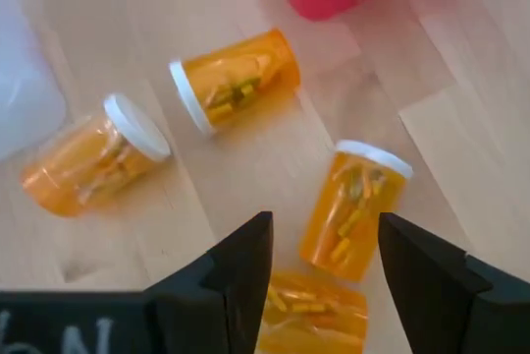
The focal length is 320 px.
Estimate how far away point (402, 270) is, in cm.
8.9
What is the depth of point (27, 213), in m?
0.202
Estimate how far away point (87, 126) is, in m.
0.172
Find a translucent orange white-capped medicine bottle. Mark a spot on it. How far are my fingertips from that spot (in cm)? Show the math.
Where the fingertips would meet: pixel (331, 232), depth ≈ 10.9 cm
Translucent orange white-capped medicine bottle: pixel (113, 147), depth ≈ 16.8 cm
Forward = object depth - fingertip depth = 16.8 - 10.9 = 5.9 cm
Right of the fingertips ≈ -11.0 cm
Down from the fingertips ≈ -3.5 cm
Straight-line distance = √(forward² + right² + down²) = √(5.9² + (-11.0)² + (-3.5)²) = 13.0 cm
